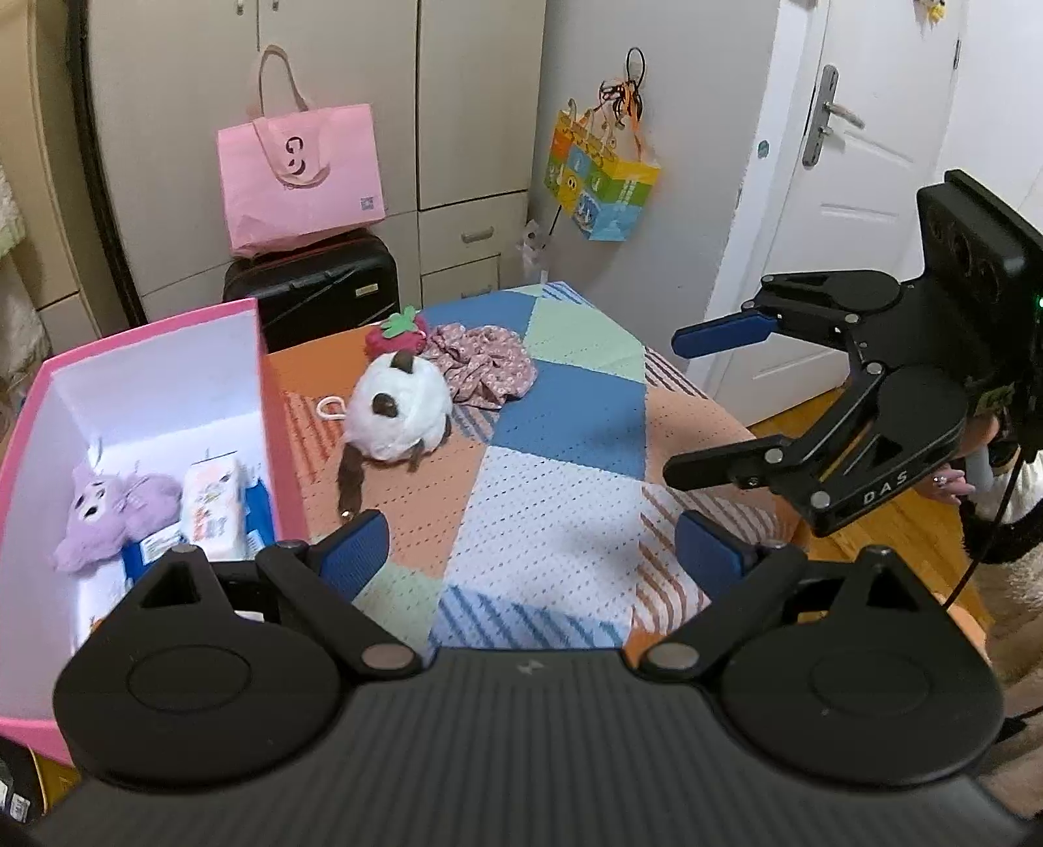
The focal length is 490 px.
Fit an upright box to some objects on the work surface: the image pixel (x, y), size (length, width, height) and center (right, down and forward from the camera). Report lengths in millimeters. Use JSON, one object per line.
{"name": "white plush toy", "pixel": [399, 409], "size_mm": [100, 59, 70], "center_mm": [-98, 2, 334]}

